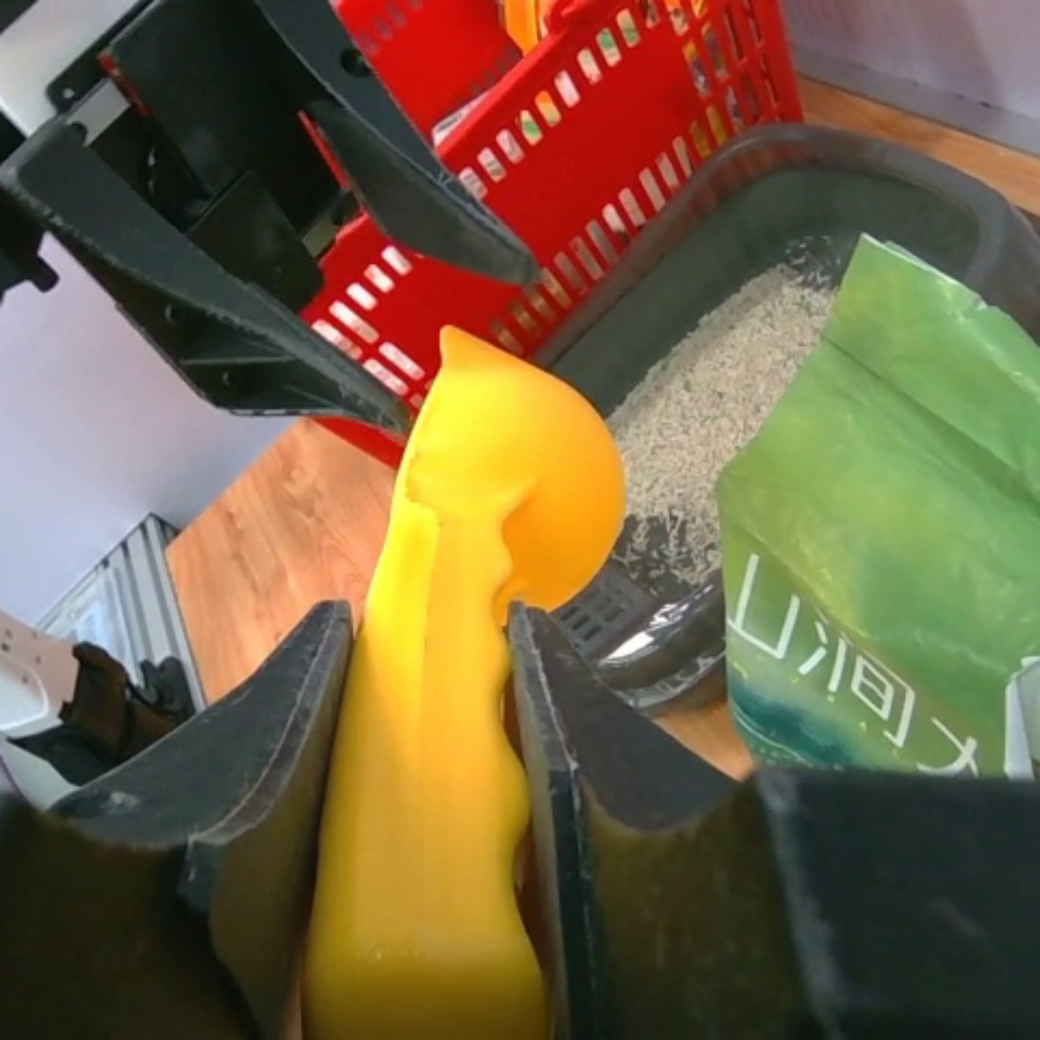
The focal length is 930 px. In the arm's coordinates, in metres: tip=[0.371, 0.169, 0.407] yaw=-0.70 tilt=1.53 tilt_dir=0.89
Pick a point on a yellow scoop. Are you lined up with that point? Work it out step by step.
Yellow scoop: at (508, 508)
Going straight down, the gripper lands at: (893, 1000)
Offset right in the picture ≈ 0.015 m (measured parallel to the ground, though from here the point appears left of the landing spot)
Offset up in the picture ≈ 0.027 m
Picture right, in the arm's axes = (cos(yaw), sin(yaw)) = (cos(-0.70), sin(-0.70)) = (0.765, -0.644)
Picture up, in the arm's axes = (-sin(yaw), cos(yaw)) = (0.644, 0.765)
Move = offset right × picture right + offset up × picture up = 0.015 × (0.765, -0.644) + 0.027 × (0.644, 0.765) = (0.029, 0.011) m
Target = tip + move = (0.371, 0.169) + (0.029, 0.011) = (0.400, 0.180) m
Distance to move = √(0.029² + 0.011²) = 0.031 m
Lined up (within 0.02 m)? 0.031 ≥ 0.02, so no
